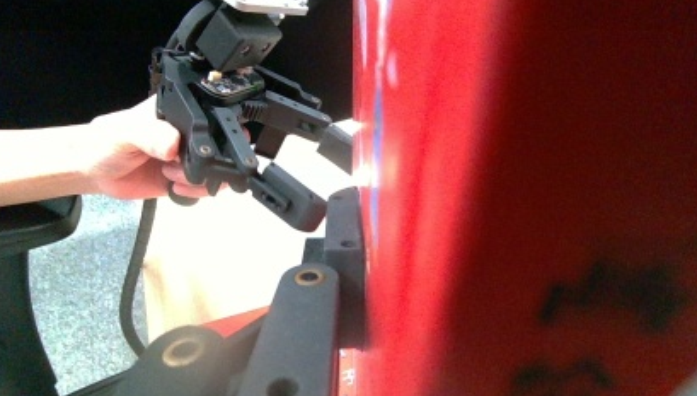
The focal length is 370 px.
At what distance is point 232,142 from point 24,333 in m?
0.336

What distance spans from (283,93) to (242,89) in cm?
4.6

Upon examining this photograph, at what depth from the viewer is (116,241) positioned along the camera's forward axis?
1310 mm

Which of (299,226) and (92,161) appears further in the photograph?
(92,161)

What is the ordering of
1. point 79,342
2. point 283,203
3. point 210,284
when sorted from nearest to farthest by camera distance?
1. point 283,203
2. point 210,284
3. point 79,342

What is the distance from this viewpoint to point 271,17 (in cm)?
22.6

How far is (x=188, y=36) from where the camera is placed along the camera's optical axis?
0.203m

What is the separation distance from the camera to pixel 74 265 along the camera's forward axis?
1.225 metres

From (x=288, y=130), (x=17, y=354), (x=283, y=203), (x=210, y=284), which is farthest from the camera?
(x=17, y=354)

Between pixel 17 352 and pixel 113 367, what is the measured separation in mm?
721

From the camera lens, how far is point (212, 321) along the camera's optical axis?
276mm

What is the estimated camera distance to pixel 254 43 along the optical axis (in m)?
0.212

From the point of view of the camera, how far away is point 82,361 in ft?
3.168

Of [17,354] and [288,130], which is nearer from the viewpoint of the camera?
[288,130]

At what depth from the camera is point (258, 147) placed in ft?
0.873

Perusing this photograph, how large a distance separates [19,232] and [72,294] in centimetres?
106.2

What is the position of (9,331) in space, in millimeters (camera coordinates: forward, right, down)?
(340, -315, 124)

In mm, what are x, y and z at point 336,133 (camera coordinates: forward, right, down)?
(260, -8, -45)

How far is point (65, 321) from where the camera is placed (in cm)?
105.8

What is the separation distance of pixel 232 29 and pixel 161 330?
23.0cm

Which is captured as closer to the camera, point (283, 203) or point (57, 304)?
point (283, 203)

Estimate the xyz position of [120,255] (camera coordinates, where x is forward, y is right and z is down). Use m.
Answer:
(1.256, -0.783, 0.196)

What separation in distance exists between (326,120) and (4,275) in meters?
0.315
